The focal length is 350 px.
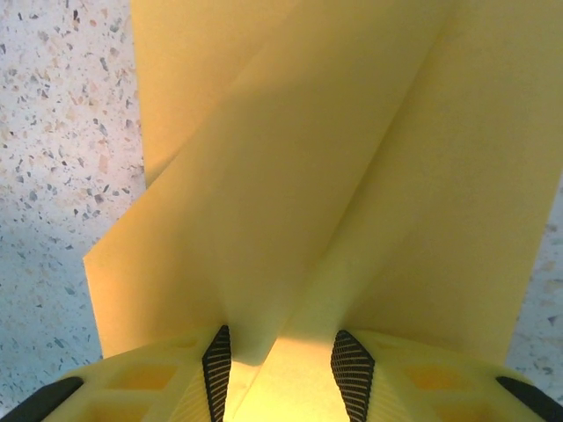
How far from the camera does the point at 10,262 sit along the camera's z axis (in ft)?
0.423

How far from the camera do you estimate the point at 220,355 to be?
8.3cm

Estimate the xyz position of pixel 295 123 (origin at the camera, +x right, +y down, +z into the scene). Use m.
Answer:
(0.003, -0.021, 0.078)

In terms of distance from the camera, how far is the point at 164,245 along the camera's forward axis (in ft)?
0.319

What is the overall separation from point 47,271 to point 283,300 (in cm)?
9.1

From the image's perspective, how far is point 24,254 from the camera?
12.5 cm

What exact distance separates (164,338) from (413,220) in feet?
0.270

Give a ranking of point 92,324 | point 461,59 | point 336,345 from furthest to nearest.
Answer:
point 92,324
point 336,345
point 461,59

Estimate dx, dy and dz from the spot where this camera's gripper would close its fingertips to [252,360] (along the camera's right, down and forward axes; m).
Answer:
(-0.010, 0.008, 0.006)

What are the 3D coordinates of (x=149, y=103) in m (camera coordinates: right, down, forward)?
(-0.035, -0.029, 0.091)

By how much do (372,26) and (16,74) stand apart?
0.105 m

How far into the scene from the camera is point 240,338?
0.098 metres

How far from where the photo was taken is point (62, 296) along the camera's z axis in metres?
0.124

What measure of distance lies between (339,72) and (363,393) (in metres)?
0.069

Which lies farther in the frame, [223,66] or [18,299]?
[18,299]

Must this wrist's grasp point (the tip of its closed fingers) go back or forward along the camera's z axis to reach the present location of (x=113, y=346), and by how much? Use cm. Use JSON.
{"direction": "forward", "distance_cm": 2.1}

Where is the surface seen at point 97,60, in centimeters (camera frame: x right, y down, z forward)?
(-5.0, -4.2, 9.3)

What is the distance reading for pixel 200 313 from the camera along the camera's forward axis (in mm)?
100

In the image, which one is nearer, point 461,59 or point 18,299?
point 461,59

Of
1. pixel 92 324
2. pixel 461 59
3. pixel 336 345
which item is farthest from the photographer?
pixel 92 324

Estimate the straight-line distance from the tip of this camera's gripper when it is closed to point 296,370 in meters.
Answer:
0.010

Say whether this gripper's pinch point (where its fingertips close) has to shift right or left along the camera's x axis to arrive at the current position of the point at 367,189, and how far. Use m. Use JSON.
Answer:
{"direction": "right", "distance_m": 0.018}

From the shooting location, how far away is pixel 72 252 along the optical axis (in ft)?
0.380

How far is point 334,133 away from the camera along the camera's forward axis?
0.249 ft

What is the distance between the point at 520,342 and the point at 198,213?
0.270 ft

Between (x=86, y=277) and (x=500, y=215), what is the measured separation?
4.61 inches

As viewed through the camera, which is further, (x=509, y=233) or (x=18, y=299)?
(x=18, y=299)
